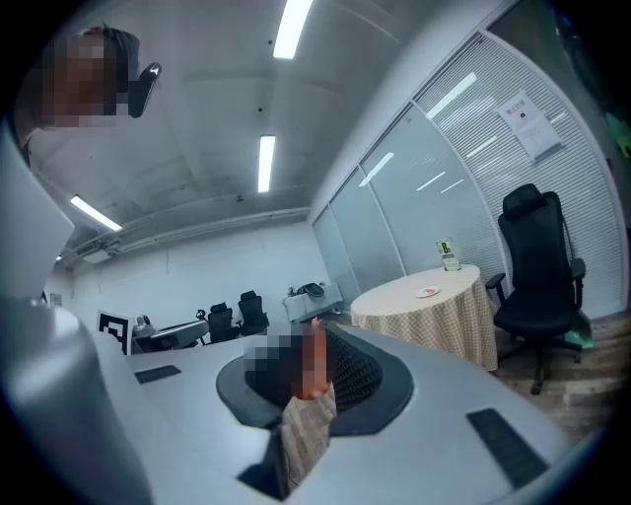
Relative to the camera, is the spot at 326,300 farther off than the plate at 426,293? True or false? true
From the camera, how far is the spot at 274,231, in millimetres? Approximately 3744 mm.
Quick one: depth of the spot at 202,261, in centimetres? It's 301.4 cm away.
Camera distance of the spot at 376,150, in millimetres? Roughly 1643 mm from the viewpoint.
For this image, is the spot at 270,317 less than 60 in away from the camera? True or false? false
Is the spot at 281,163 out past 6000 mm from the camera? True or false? false
